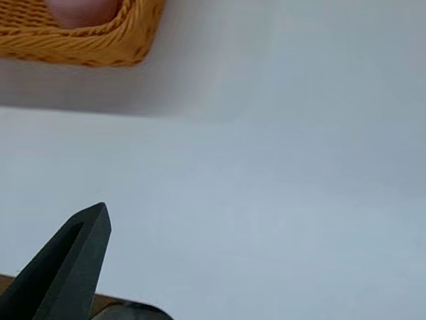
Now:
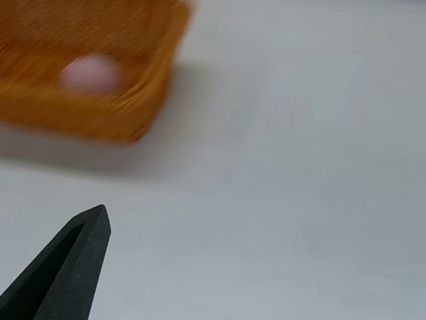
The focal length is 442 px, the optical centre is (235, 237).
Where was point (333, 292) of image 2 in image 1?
[367, 227]
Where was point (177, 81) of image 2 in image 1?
out of view
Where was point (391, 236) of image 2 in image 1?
out of view
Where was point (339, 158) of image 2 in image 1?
[376, 52]
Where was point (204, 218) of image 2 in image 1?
[225, 150]
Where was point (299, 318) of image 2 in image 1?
[331, 259]
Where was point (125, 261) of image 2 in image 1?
[150, 209]
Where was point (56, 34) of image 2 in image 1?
out of view
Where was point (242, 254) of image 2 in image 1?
[268, 190]
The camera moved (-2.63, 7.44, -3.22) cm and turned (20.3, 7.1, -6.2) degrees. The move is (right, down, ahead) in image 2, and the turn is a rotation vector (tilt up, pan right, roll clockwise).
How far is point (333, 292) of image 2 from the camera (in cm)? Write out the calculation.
Match in image 1: (367, 227)
Lens distortion: small
With the camera's turn undone = (367, 227) rotated by (-20.3, -7.1, 6.2) degrees = (307, 399)
Disparity in y = 399 - 292 = 107 px
Pixels from centre = 399 - 237 = 162 px
Depth = (focal length * move down - pixels from centre * move ahead) / disparity = (442 * 7.44 - 162 * (-3.22)) / 107 = (3288.48 - (-521.64)) / 107 = 3810.12 / 107 = 35.6 cm
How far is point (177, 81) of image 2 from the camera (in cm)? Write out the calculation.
Match in image 1: out of view, so can't triangulate
Depth by eye: about 53.4 cm
